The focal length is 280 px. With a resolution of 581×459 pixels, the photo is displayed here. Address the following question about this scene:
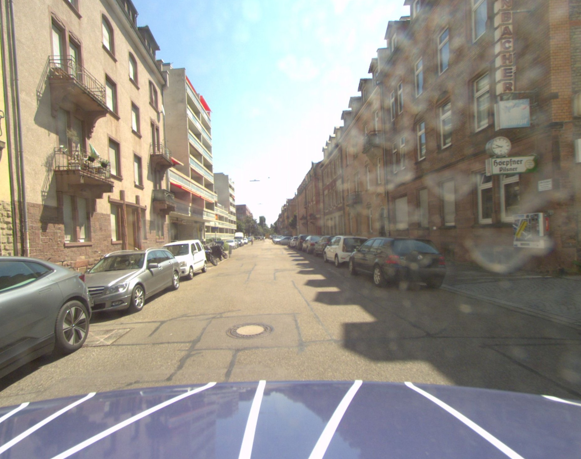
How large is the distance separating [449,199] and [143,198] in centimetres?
1789

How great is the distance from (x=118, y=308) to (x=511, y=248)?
11872mm

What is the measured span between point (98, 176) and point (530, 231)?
15.9 meters

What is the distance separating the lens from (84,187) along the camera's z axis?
1202 cm

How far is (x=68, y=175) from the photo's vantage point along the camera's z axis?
1014 centimetres

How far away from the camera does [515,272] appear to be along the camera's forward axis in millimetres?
9987

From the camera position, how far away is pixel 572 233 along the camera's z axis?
8.73m

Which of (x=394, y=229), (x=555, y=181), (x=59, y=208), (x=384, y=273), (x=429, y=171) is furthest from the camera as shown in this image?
(x=394, y=229)

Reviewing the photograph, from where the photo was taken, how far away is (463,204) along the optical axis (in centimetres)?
1252

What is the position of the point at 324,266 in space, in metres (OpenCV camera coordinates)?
(1.59, 1.86, 14.43)

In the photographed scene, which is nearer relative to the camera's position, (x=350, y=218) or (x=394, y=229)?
(x=394, y=229)

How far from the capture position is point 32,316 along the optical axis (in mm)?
3163

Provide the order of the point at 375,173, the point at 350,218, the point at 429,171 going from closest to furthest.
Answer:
the point at 429,171
the point at 375,173
the point at 350,218

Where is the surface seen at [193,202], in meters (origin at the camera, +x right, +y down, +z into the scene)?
(-12.77, -3.50, 35.72)

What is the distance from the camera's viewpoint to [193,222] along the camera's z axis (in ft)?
117

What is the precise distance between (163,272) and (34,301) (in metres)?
4.62

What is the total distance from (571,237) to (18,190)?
55.0ft

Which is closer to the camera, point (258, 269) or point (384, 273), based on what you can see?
point (384, 273)

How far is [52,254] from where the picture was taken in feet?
32.1

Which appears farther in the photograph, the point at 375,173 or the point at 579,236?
the point at 375,173

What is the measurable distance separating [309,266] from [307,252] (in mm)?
8633

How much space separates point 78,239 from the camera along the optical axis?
37.3 ft

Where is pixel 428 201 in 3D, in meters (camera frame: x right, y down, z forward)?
(6.81, -1.36, 15.09)
